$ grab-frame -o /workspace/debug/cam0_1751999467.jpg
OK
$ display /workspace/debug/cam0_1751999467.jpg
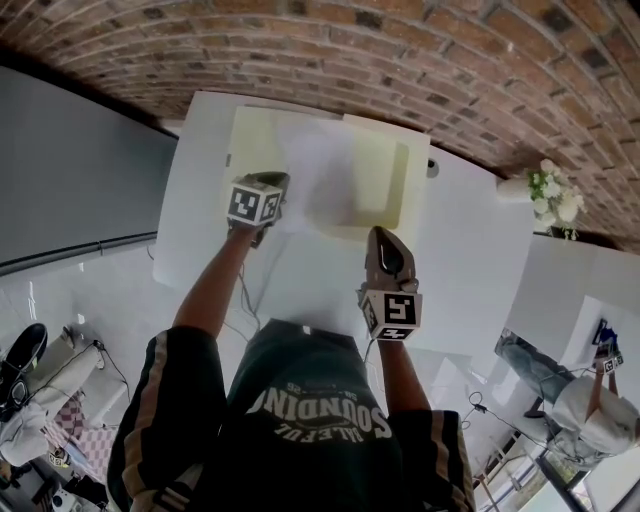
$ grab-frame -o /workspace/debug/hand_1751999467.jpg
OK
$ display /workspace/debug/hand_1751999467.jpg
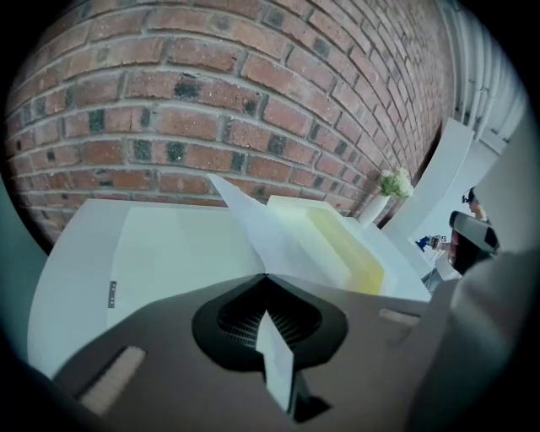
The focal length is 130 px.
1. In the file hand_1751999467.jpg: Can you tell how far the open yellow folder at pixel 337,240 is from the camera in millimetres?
Roughly 321 millimeters.
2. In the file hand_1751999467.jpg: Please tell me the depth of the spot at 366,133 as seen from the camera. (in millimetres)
Roughly 300 millimeters.
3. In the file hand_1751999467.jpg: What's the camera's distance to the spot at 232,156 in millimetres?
Roughly 239 millimeters.
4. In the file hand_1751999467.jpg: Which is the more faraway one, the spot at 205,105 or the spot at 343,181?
The spot at 343,181.
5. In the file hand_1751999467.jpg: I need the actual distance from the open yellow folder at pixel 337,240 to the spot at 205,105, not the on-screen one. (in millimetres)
Roughly 420 millimeters.
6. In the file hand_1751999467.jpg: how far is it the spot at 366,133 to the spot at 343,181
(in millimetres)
Roughly 180 millimeters.
